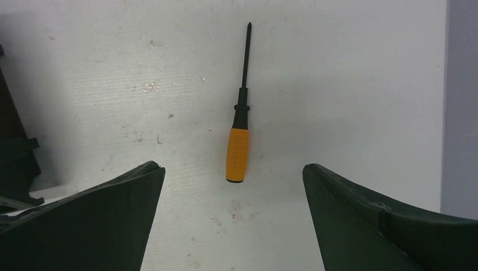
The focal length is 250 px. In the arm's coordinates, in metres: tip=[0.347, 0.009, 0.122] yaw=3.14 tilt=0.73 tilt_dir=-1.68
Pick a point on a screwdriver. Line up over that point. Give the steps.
Screwdriver: at (238, 146)
Where the gripper would land: (223, 136)
Offset right in the image ≈ 0.013 m
Offset up in the image ≈ -0.007 m
Image right, in the arm's axes = (cos(yaw), sin(yaw)) = (cos(3.14), sin(3.14)) = (-1.000, 0.002)
Image up, in the arm's axes = (-sin(yaw), cos(yaw)) = (-0.002, -1.000)
Move = offset right · image right + offset up · image up = 0.013 · (-1.000, 0.002) + (-0.007) · (-0.002, -1.000) = (-0.013, 0.007) m
New position = tip + move = (0.347, 0.009) + (-0.013, 0.007) = (0.334, 0.016) m
Length of the move = √((-0.013)² + 0.007²) = 0.015 m
Already lined up (within 0.02 m)? 0.015 < 0.02, so yes
